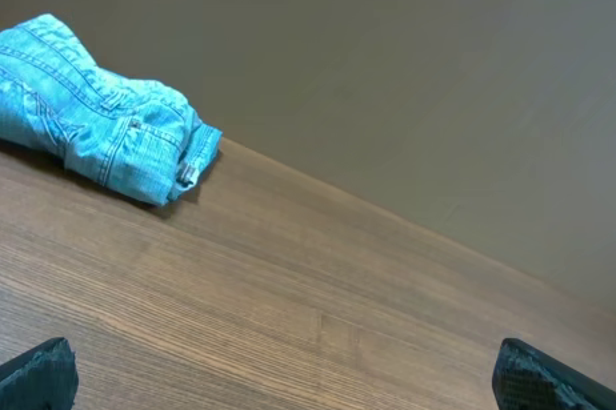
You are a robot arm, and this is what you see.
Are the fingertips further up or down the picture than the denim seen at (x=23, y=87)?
down
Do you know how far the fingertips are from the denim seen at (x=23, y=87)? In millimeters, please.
399 mm
